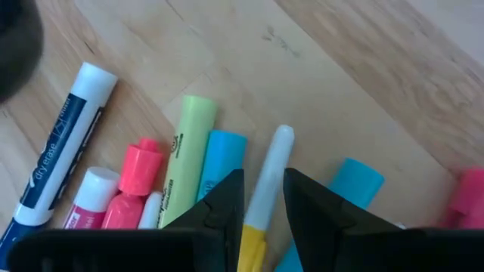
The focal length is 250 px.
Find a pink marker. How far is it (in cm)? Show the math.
Location: (144, 159)
Edges: (119, 181), (150, 191)
Size in pixels = sqrt((150 - 119)**2 + (191 - 181)**2) = 33 px
True size ~ 1.6 cm
Depth = focal length * true size / size in pixels = 250 * 1.6 / 33 = 12.1 cm
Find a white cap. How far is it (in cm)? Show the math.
Location: (98, 189)
Edges: (89, 210), (106, 168)
Size in pixels = sqrt((106 - 89)**2 + (210 - 168)**2) = 45 px
True size ~ 2.2 cm
Depth = focal length * true size / size in pixels = 250 * 2.2 / 45 = 12.2 cm
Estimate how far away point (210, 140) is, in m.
0.12
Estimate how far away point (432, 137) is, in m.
0.12
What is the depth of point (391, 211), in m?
0.12
